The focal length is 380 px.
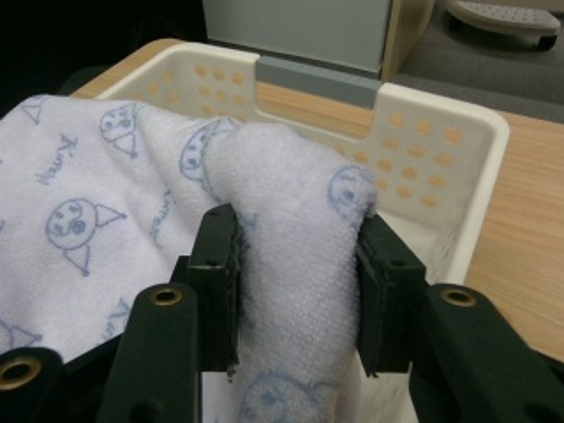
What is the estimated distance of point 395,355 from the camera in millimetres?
82

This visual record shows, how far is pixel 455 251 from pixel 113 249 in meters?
0.124

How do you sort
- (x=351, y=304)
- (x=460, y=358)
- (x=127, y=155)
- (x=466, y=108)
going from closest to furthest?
(x=460, y=358) < (x=351, y=304) < (x=127, y=155) < (x=466, y=108)

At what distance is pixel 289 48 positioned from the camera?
136.8cm

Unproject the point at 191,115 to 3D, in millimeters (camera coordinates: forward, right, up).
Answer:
(286, -69, 73)

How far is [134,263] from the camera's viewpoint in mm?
137

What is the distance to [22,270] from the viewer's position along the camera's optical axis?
0.402ft

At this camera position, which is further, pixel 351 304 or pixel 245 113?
pixel 245 113

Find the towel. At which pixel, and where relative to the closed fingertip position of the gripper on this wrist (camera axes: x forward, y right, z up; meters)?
[59, 219], offset (0.029, -0.087, 0.003)

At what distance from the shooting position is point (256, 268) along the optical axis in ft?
0.301

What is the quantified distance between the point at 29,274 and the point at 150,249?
41 mm

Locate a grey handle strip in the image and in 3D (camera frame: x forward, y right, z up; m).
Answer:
(318,81), at (0.222, 0.020, 0.075)

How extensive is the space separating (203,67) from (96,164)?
12.4cm

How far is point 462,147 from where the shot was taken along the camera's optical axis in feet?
0.661

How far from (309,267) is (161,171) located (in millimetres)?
85

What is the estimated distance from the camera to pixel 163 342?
0.059 m

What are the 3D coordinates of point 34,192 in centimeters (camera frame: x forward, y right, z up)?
(14.9, -10.1, 0.8)

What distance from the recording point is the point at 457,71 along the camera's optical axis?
55.97 inches

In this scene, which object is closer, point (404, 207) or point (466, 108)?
point (466, 108)
